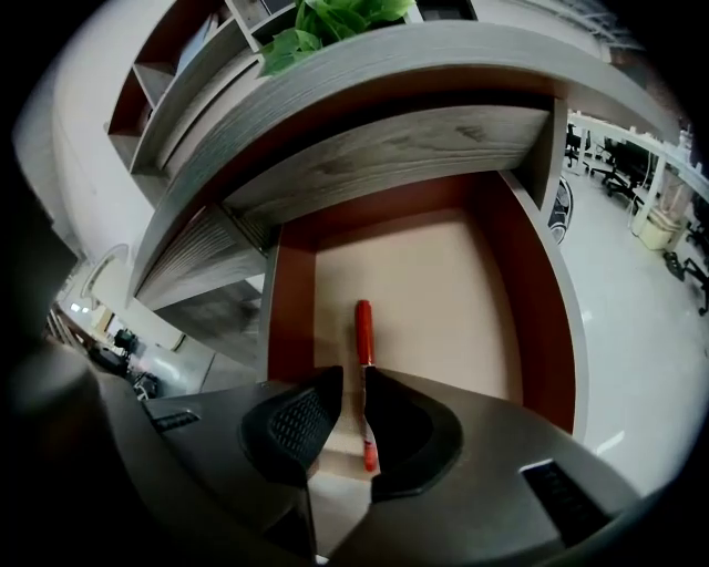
The camera sees pixel (358, 179) at a depth of 9.3 cm.
The red marker near (361, 333) has a depth from the camera of 12.4 cm.
Relative to the camera, the open drawer near (421, 276) sits at a depth of 13.2 cm.
Between pixel (319, 228) and pixel (398, 318), the one that lies farther from the camera is pixel (319, 228).
Pixel (283, 361) has a depth from the camera of 10.8 cm.
The 3D distance between pixel (283, 361) and the red marker near (361, 333) comes to 6.1 cm.
A string stretched from pixel (398, 318) to pixel (358, 179) would measure 10.3 cm.
Measured in 3D, the distance from the open drawer near (421, 276) to pixel (360, 389) is 10.3 cm.
